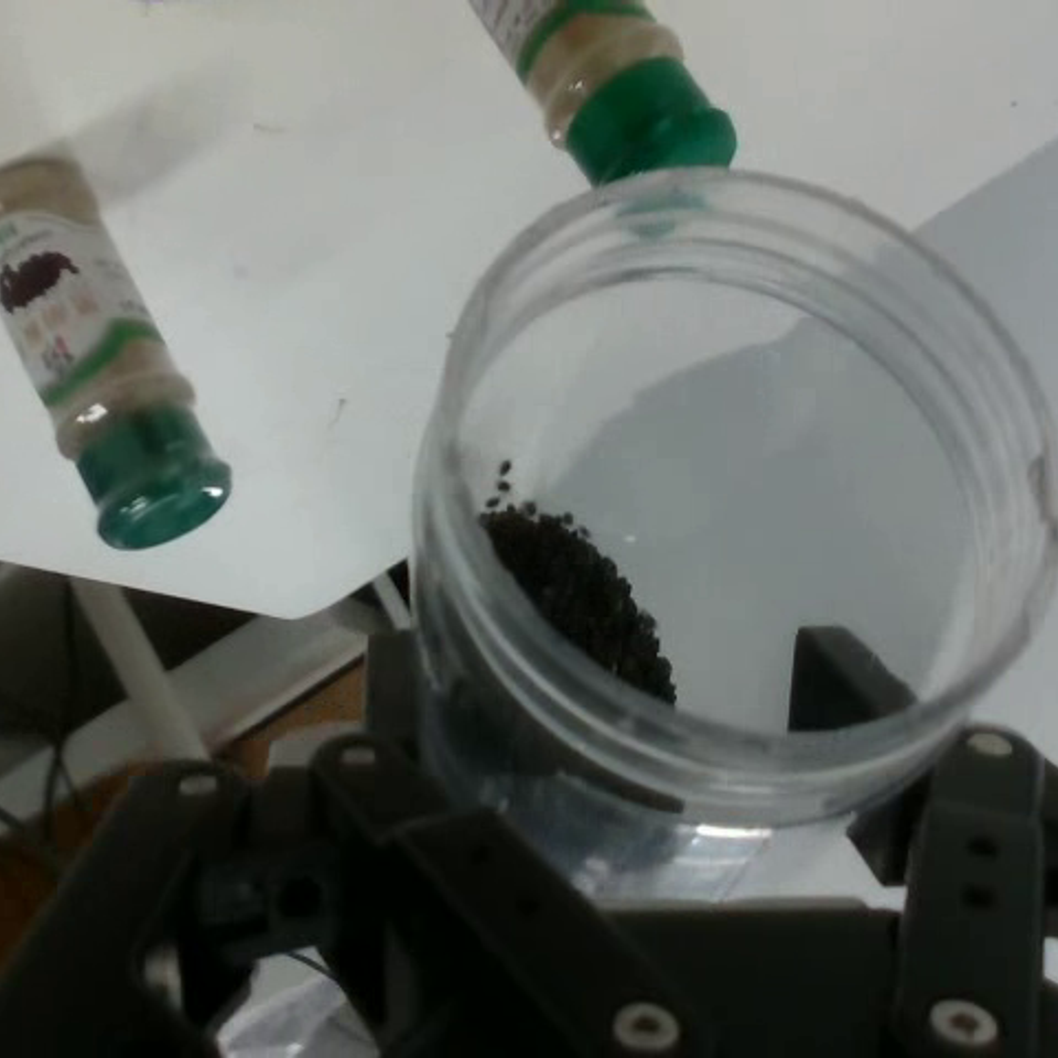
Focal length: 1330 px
<question>Which way should the jar at pixel (89, 342) be pushed to move it toward the nearest side edge of the photo, left or right?</question>
<answer>left</answer>
<question>Gust hitting the jar at pixel (89, 342) on its centre-facing side: would it move right or left in the photo?</question>
<answer>left</answer>
